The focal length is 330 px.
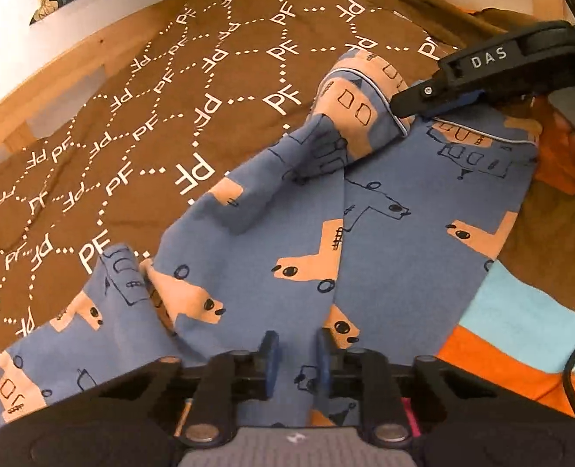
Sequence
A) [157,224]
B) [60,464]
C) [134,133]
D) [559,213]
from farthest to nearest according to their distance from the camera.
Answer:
[134,133] → [157,224] → [559,213] → [60,464]

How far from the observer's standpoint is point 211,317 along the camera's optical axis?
170mm

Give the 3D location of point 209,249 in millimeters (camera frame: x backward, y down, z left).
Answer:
(-182, 9, 45)

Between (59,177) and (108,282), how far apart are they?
22.0 cm

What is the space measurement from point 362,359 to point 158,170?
0.726ft

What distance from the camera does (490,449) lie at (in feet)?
0.143

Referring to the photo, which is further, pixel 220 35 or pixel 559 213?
pixel 220 35

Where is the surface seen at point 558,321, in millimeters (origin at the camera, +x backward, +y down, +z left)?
(-115, 40, -135)

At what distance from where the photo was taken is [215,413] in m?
0.064

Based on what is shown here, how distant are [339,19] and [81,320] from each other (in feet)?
1.188

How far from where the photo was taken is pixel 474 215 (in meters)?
0.171

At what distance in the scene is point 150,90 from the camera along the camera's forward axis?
1.087ft

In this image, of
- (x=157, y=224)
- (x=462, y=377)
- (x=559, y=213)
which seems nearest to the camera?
(x=462, y=377)

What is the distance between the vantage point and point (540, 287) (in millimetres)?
131

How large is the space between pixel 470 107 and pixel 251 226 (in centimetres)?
20.5

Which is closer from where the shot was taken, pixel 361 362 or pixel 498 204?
pixel 361 362

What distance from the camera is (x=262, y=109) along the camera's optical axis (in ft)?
0.841

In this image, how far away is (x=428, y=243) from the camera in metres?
0.171

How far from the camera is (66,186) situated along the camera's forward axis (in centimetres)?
29.2

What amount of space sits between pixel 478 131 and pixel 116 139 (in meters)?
0.343

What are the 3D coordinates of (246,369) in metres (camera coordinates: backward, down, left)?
(-0.098, 0.043, 0.014)

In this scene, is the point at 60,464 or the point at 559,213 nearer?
the point at 60,464

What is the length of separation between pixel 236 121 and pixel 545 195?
0.779 ft
